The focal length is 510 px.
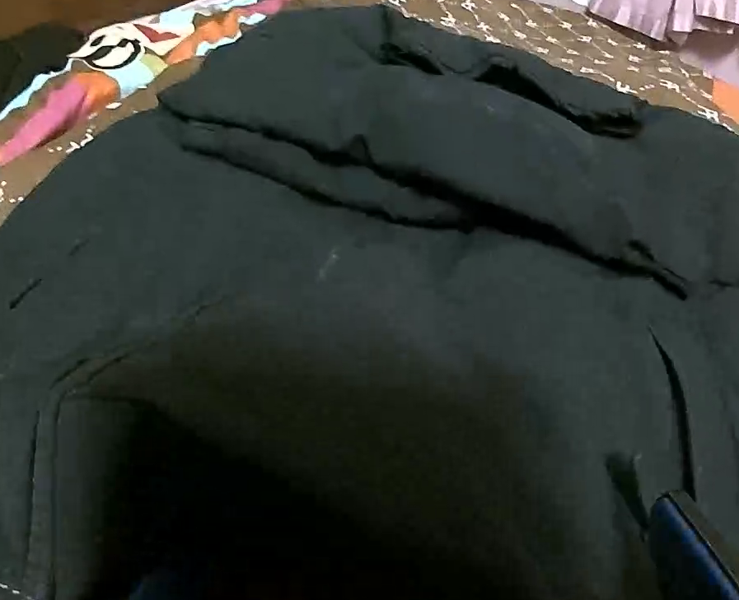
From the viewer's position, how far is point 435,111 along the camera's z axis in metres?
0.303

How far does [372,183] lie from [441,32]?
0.874 ft

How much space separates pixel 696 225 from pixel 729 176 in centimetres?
12.3

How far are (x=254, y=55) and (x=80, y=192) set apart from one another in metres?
0.192

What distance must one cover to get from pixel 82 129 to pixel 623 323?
0.498 metres

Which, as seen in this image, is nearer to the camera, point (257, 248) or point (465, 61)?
point (257, 248)

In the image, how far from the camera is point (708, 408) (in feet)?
0.654

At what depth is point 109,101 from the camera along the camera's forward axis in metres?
0.591

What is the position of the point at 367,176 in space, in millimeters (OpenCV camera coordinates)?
(-2, -77, 310)

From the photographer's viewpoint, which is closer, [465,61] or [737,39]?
[465,61]

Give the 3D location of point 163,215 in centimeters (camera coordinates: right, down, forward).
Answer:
(-12.5, -5.3, 28.6)

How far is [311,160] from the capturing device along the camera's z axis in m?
0.318

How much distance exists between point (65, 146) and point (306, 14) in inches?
10.95

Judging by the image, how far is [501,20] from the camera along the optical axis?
2.679 feet

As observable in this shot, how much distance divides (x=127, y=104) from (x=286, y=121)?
0.278 m

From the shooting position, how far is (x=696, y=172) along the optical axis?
33.3 cm

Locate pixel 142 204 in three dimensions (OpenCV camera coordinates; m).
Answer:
(-0.143, -0.062, 0.291)

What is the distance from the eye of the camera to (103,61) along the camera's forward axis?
25.00 inches

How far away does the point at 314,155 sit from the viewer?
0.317m

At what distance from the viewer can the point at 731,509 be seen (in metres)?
0.167

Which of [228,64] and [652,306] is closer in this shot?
[652,306]

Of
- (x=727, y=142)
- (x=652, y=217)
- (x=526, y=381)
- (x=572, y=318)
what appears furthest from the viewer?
(x=727, y=142)

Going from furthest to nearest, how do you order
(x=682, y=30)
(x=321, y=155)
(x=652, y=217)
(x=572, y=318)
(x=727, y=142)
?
(x=682, y=30) → (x=727, y=142) → (x=321, y=155) → (x=652, y=217) → (x=572, y=318)
